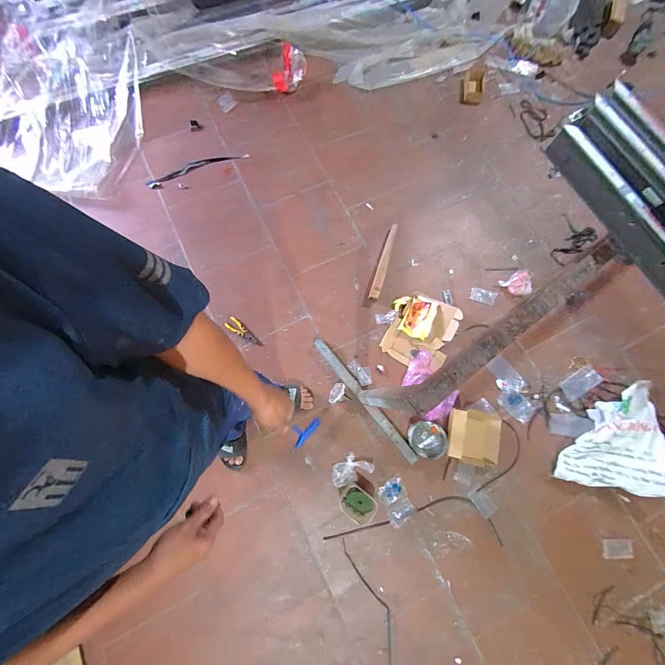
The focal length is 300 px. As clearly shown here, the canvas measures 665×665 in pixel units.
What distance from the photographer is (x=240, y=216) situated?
146.3cm

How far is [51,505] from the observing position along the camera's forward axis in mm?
198

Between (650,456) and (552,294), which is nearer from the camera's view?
(552,294)

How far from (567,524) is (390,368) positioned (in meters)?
0.91

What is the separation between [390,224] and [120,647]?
2.00m

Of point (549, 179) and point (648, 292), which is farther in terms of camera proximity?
point (549, 179)

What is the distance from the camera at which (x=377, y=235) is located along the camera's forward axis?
1.49m

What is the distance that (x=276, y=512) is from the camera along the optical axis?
1204mm

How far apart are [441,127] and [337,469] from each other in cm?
183.6

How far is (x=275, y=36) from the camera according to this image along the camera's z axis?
5.327 ft

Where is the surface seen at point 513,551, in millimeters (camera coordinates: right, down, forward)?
(719, 871, 1207)

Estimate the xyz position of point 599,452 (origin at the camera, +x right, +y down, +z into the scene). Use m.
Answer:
(1.061, 0.476, 1.206)

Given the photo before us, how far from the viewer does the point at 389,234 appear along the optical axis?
1.48 m

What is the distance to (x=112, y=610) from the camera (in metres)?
0.38

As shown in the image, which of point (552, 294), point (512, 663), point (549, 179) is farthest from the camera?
point (549, 179)

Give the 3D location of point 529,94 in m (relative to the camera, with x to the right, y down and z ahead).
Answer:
(1.130, -1.371, 1.744)

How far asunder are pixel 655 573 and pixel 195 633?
175.5 centimetres

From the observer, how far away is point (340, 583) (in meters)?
1.15

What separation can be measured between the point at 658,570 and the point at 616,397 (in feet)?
2.14

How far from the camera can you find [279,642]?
1.13 meters

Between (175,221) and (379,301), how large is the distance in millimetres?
1038

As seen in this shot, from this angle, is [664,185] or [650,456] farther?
[650,456]

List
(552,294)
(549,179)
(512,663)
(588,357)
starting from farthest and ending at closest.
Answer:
1. (549,179)
2. (588,357)
3. (512,663)
4. (552,294)
